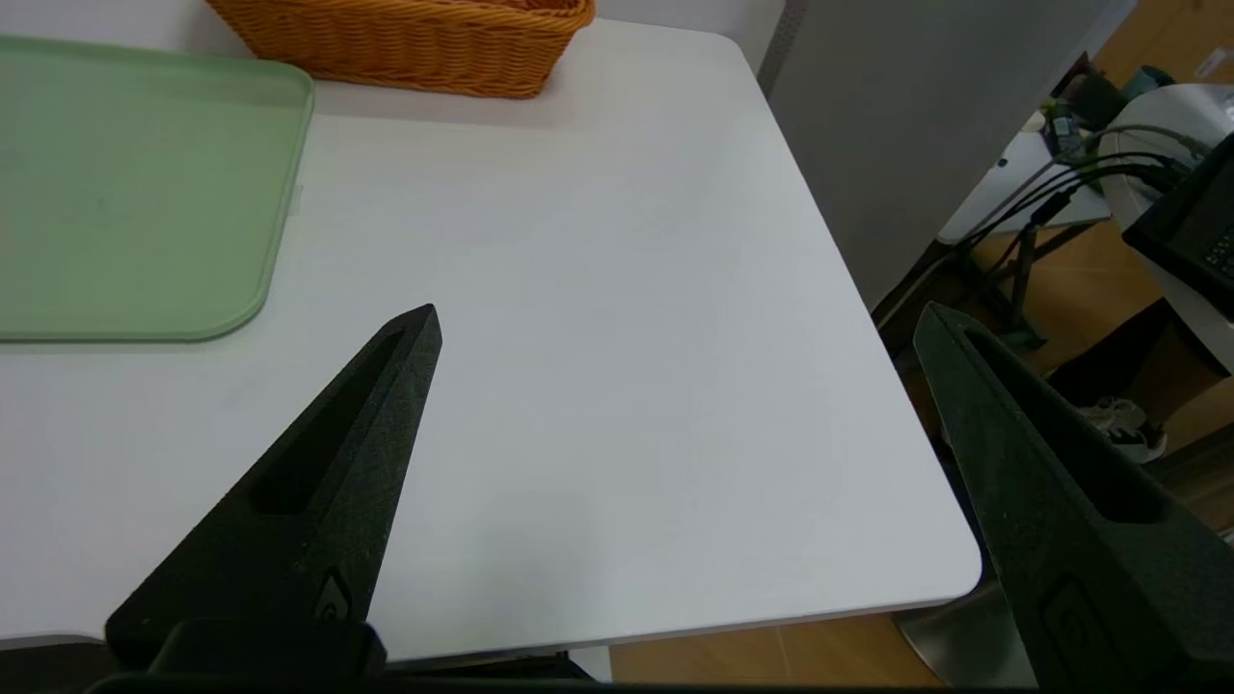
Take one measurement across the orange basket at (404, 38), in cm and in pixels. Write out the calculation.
True size ~ 23.7 cm
Edge pixels: (251, 49), (565, 49)
Apparent size = 565 - 251 = 314 px
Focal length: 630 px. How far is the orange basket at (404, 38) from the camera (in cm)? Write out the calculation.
Distance from the camera = focal length * true size / apparent size = 630 * 23.7 / 314 = 47.6 cm
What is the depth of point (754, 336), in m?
0.420
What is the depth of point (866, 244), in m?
0.997
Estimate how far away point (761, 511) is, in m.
0.344
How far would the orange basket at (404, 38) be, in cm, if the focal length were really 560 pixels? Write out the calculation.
Distance from the camera = focal length * true size / apparent size = 560 * 23.7 / 314 = 42.3 cm
